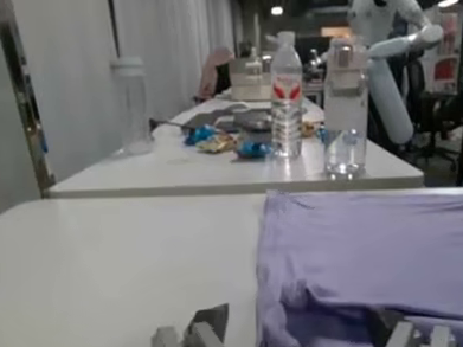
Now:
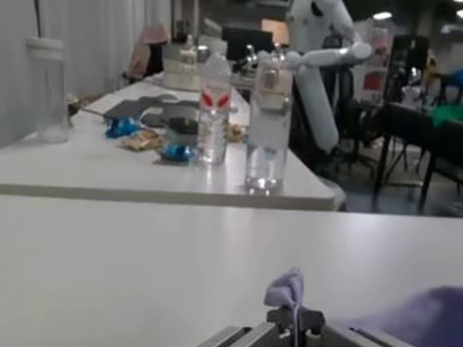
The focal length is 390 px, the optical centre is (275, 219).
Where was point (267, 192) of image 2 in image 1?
[349, 176]
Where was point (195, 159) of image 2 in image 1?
[272, 154]
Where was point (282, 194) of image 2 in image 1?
[365, 177]
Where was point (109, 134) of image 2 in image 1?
[187, 142]
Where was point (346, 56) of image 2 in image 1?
[415, 42]
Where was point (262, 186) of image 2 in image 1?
[343, 171]
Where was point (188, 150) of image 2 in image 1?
[264, 147]
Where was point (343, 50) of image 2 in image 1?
[412, 36]
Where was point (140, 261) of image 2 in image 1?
[228, 245]
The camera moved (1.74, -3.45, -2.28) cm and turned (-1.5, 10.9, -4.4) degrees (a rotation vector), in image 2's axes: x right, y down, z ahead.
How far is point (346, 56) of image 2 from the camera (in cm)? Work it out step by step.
Same point in image 1: (415, 42)
Lens distortion: small
Without the rotation = (415, 42) rotated by (1.5, -10.9, 4.4) degrees = (350, 47)
Parallax in y = 47 − 56 = -9 px, too small to triangulate
Depth by eye ≈ 190.5 cm
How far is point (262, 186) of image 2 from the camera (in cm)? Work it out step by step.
Same point in image 1: (343, 171)
Lens distortion: small
Without the rotation = (343, 171) rotated by (1.5, -10.9, 4.4) degrees = (272, 164)
Parallax in y = 164 − 186 = -22 px
Pixels from centre = 164 − 219 = -55 px
Depth = (focal length × move down − pixels from centre × move ahead) ÷ parallax = (390 × (-3.45) − (-55) × (-2.28)) ÷ (-22) = (-1345.5 − 125.4) ÷ (-22) = -1470.9 ÷ (-22) = 66.9 cm
